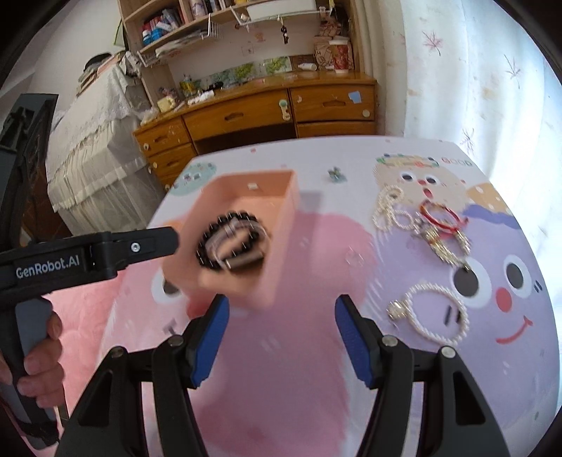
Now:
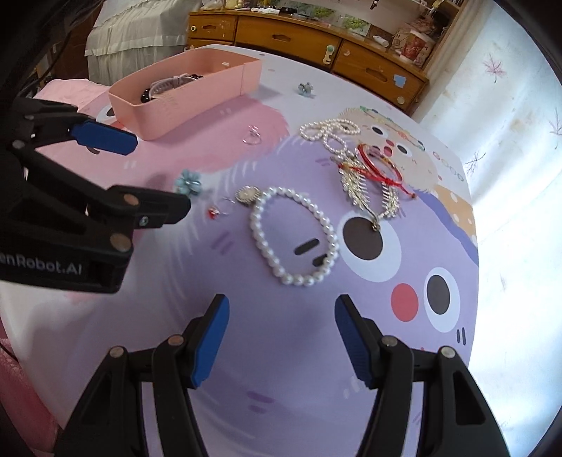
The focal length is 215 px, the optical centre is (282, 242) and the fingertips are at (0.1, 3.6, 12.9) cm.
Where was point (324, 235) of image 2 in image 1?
[450, 299]
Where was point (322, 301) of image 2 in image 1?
[477, 342]
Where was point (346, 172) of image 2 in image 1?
[435, 244]
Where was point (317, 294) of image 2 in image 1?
[472, 340]
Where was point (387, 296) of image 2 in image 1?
[495, 305]
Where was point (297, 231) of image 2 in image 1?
[437, 310]
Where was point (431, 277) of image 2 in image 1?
[506, 269]
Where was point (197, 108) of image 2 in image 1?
[282, 254]
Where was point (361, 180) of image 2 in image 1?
[443, 242]
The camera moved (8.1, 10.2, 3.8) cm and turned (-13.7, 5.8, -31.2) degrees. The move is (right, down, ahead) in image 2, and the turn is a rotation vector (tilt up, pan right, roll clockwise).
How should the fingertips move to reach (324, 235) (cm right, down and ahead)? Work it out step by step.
Same point in image 1: (450, 299)
Lens distortion: too large to triangulate
Depth by eye ~ 16.6 cm
Right of the camera = (x - centre x) * depth / focal length = (324 - 282) * 16.6 / 215 = 3.2 cm
Down from the camera = (y - centre y) * depth / focal length = (235 - 242) * 16.6 / 215 = -0.5 cm
Offset = (right, down, depth) - fingertips = (3.2, -0.5, 16.6) - (0.1, 3.6, 12.9) = (3.1, -4.1, 3.7) cm
Between the fingers? no
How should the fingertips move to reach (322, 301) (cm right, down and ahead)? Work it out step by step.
Same point in image 1: (477, 342)
Lens distortion: too large to triangulate
Depth by eye ~ 14.3 cm
Right of the camera ~ 2.7 cm
Down from the camera ~ 4.1 cm
Offset = (right, down, depth) - fingertips = (2.7, 4.1, 14.3) - (0.1, 3.6, 12.9) = (2.6, 0.5, 1.4) cm
Between the fingers? maybe
